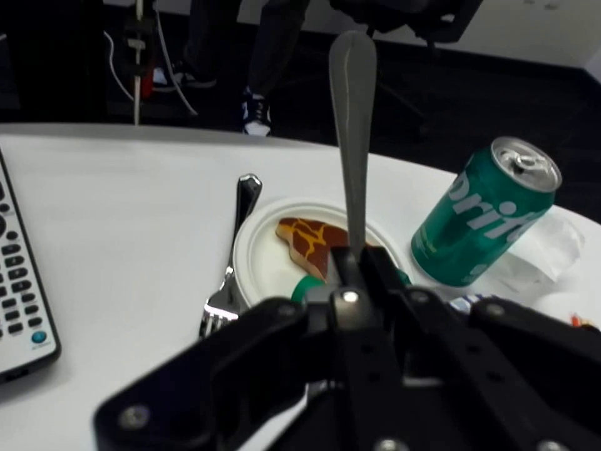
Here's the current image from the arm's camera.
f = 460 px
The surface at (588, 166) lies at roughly 220.4 cm from the camera.
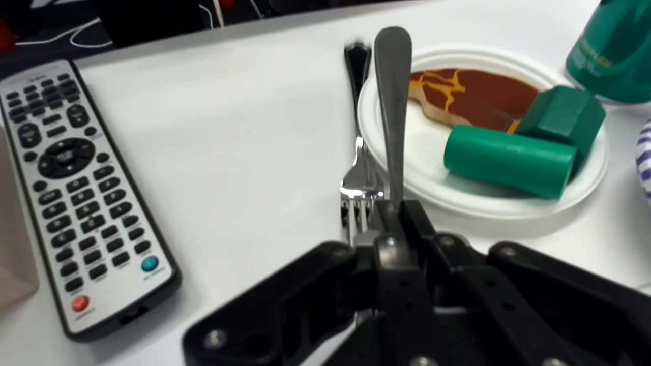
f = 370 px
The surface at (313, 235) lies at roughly 20.6 cm from the camera.
